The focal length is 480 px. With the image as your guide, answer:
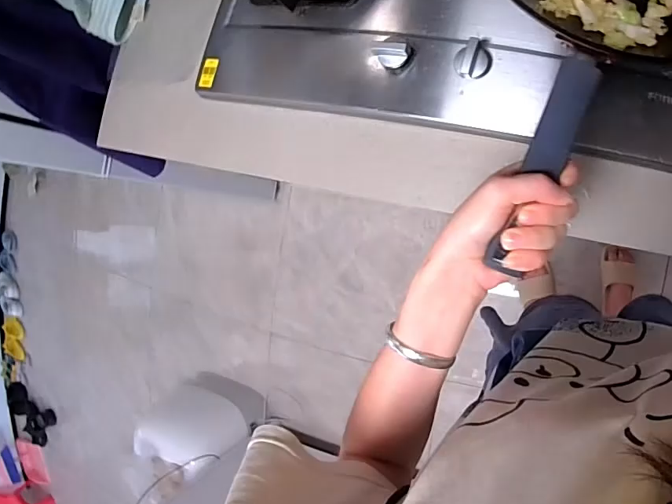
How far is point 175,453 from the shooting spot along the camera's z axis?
137.9cm

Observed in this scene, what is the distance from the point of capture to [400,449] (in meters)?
0.369

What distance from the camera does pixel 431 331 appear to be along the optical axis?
345 mm

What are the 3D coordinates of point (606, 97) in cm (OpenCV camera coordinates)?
(28.1, -16.9, 43.8)

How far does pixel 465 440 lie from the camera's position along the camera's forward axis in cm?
26.4

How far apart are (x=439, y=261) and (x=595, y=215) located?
0.259 metres

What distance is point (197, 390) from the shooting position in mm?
1798

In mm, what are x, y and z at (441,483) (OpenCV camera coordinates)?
(49, 128, 240)

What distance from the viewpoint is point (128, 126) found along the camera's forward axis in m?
0.795

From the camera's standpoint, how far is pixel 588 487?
19.4cm

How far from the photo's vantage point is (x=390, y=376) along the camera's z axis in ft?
1.208

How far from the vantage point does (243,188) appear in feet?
5.526

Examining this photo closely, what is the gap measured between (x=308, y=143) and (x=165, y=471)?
1156 mm

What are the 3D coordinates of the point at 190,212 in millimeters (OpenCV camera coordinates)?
(-578, -138, 1809)
